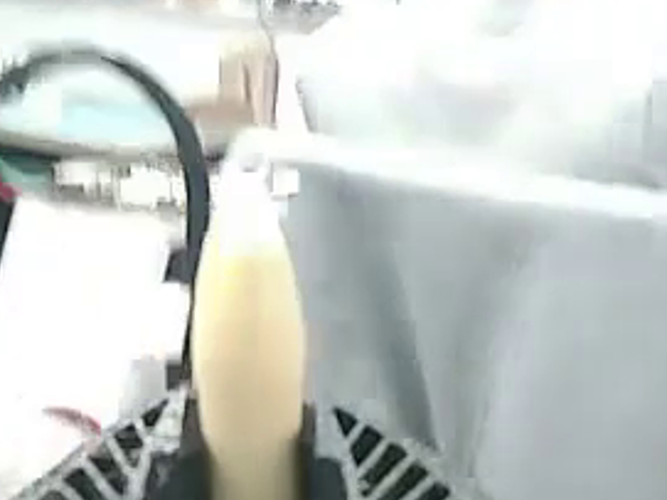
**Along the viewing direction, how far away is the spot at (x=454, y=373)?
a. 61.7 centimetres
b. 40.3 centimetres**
a

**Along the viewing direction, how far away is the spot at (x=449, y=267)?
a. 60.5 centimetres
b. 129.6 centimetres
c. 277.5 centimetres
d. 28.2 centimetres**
a

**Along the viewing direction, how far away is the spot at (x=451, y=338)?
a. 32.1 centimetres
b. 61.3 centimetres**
b

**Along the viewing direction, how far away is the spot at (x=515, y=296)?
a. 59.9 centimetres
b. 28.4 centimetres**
a

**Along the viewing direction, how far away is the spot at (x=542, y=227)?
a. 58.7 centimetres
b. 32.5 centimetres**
a

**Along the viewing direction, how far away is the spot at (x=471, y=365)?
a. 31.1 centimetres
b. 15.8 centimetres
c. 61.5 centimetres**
c

